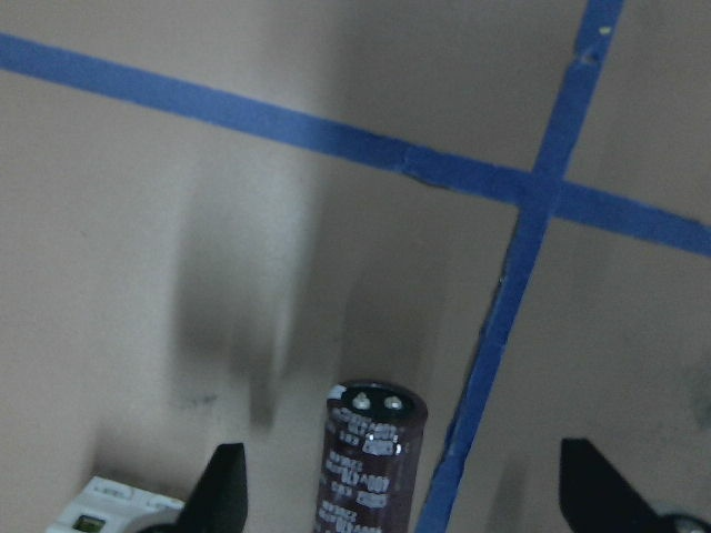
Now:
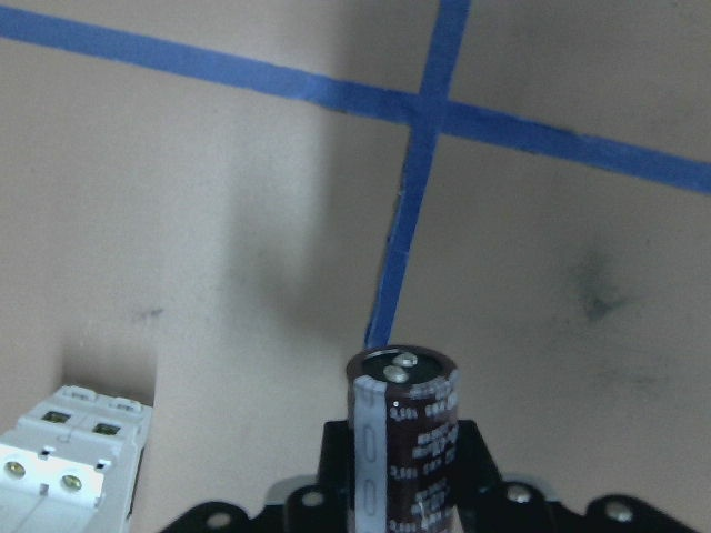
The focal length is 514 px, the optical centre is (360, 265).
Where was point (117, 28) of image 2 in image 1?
[194, 81]
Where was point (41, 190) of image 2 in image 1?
[90, 257]
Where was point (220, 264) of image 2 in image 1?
[288, 349]
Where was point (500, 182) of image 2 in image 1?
[614, 274]
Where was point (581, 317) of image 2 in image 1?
[690, 425]
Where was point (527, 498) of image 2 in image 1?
on the gripper
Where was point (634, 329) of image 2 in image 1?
out of view
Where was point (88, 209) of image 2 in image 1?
[142, 281]
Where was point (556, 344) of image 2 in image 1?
[659, 454]
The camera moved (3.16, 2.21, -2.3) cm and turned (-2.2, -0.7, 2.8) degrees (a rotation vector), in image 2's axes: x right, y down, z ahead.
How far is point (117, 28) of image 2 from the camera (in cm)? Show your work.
In image 1: (194, 81)
Lens distortion: small
Corrected for the turn = (194, 81) rotated by (2.2, 0.7, -2.8) degrees = (189, 68)
Disparity in x = 189 - 117 = 72 px
Pixels from centre = 189 - 360 = -171 px
Depth = (focal length × move right - pixels from centre × move ahead) / disparity = (514 × 3.16 - (-171) × (-2.3)) / 72 = (1624.24 - 393.3) / 72 = 1230.94 / 72 = 17.1 cm
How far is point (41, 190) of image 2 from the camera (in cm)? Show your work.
In image 1: (90, 257)
Lens distortion: small
Corrected for the turn = (90, 257) rotated by (2.2, 0.7, -2.8) degrees = (97, 250)
Disparity in y = 250 - 190 = 60 px
Pixels from centre = 250 - 265 = -15 px
Depth = (focal length × move down - pixels from centre × move ahead) / disparity = (514 × 2.21 - (-15) × (-2.3)) / 60 = (1135.94 - 34.5) / 60 = 1101.44 / 60 = 18.4 cm
